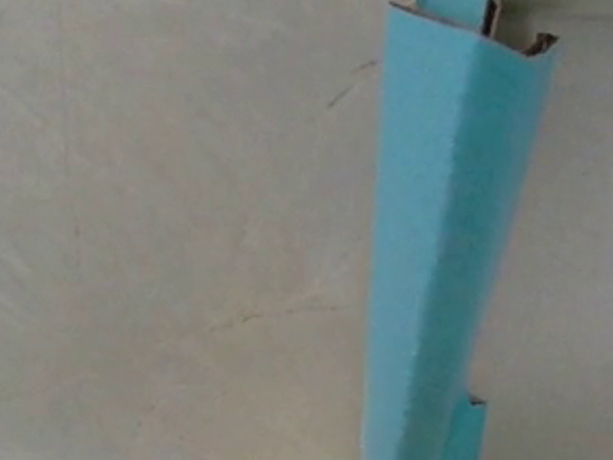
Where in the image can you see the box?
(448,282)

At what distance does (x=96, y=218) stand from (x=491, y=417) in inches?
2.11

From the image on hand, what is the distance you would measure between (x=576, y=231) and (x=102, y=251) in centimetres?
5.6

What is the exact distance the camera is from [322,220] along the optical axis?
0.096m

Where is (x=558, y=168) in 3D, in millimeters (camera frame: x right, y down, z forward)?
(29, -7, 93)

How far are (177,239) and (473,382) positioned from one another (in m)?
0.040

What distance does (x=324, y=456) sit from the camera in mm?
104

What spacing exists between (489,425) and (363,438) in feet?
0.077

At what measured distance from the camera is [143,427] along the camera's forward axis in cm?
10.2

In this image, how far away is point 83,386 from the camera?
101 mm

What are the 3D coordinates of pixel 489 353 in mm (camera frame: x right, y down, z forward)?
(23, 15, 98)

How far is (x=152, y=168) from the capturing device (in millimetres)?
94

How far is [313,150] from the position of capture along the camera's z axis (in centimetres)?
9.4

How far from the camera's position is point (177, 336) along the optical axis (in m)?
0.099

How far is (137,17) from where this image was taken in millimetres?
90
